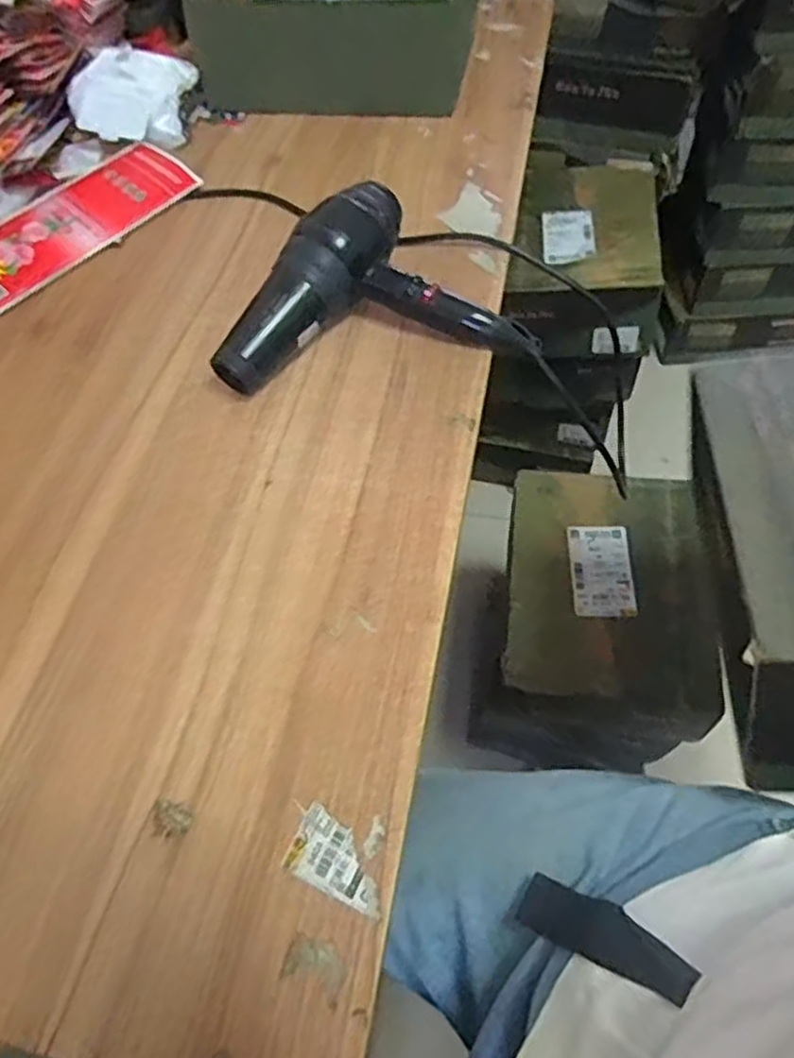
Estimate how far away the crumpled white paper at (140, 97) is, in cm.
87.9
